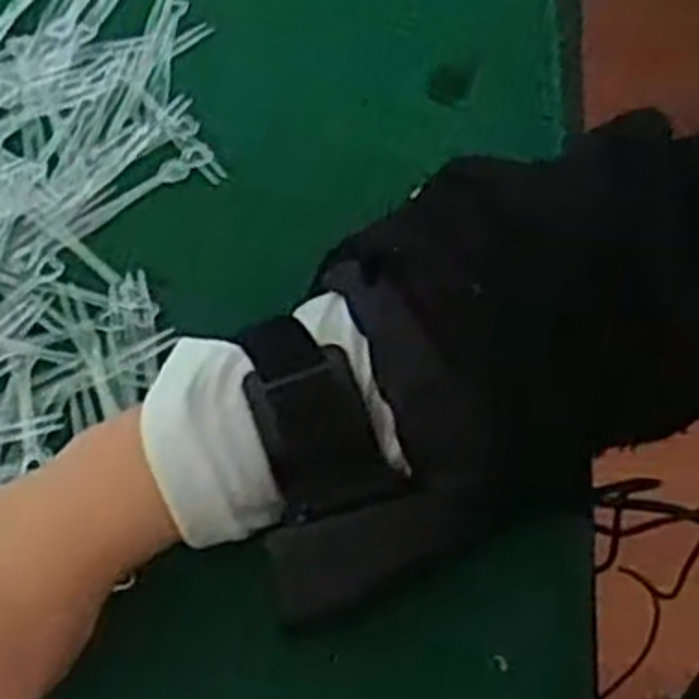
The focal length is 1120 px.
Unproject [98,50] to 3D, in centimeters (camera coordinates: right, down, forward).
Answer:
(-11.6, -13.9, 51.8)

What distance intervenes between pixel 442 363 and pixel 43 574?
13.8 cm

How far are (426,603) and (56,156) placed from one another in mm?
257

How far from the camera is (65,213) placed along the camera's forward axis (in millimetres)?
475

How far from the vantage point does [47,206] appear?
1.561 feet

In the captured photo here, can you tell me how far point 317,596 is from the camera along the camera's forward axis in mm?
357

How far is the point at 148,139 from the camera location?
19.48 inches

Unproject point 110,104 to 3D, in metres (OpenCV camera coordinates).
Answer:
(-0.108, -0.110, 0.503)

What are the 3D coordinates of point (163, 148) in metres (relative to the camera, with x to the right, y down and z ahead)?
(-0.081, -0.088, 0.490)

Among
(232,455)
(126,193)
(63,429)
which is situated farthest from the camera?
(126,193)

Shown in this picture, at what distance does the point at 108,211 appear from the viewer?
0.48 meters

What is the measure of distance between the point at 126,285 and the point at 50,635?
0.525 ft

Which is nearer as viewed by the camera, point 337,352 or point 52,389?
point 337,352

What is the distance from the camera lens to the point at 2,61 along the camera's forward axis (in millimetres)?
517

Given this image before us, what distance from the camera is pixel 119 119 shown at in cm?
49.9

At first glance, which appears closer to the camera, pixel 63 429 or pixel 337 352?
pixel 337 352

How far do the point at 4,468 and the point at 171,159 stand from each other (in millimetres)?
151

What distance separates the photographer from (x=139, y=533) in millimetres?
355

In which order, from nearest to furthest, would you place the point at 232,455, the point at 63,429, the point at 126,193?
the point at 232,455, the point at 63,429, the point at 126,193

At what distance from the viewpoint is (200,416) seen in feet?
1.15

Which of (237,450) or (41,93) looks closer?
(237,450)

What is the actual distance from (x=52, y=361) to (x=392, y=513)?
0.16 metres
